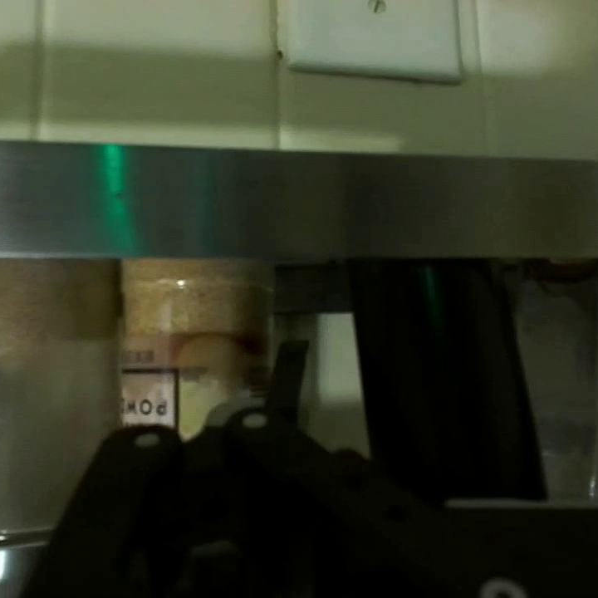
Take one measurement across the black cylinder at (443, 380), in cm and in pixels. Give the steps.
Physical size ≈ 3.7 cm
Edge pixels: (362, 392), (521, 370)
Apparent size = sqrt((521 - 362)^2 + (392 - 370)^2) = 161 px
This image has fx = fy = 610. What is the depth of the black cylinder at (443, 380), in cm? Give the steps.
Distance from the camera = focal length * physical size / apparent size = 610 * 3.7 / 161 = 14.0 cm
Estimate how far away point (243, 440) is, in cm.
11.0
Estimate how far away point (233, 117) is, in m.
0.22
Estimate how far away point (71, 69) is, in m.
0.21
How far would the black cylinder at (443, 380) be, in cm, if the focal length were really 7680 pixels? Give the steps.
Distance from the camera = focal length * physical size / apparent size = 7680 * 3.7 / 161 = 176.5 cm
